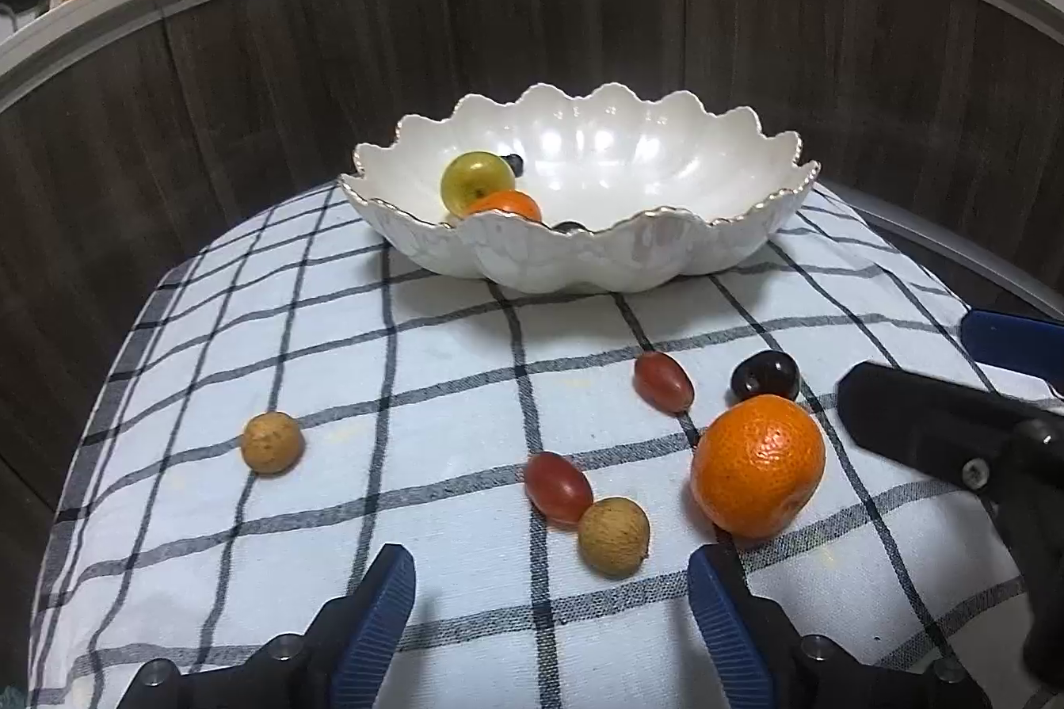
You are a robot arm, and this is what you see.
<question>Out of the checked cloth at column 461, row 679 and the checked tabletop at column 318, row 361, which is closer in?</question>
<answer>checked cloth</answer>
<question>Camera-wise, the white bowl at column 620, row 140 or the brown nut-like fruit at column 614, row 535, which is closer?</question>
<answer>brown nut-like fruit</answer>
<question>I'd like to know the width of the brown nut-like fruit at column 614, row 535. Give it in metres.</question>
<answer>0.022</answer>
